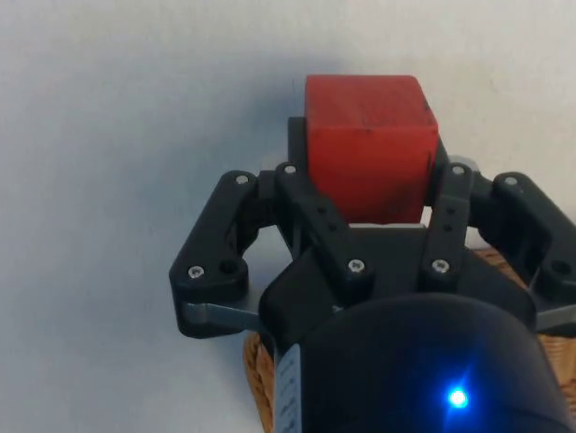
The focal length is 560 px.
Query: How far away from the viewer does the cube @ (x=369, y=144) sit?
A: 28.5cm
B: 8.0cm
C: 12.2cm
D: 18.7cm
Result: D
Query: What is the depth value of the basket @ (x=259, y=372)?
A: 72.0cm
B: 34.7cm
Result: B
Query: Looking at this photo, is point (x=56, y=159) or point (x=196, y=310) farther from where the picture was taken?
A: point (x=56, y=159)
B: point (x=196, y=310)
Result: A
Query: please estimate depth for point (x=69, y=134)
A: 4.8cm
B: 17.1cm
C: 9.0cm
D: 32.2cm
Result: D
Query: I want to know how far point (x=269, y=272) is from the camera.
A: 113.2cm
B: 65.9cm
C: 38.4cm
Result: C
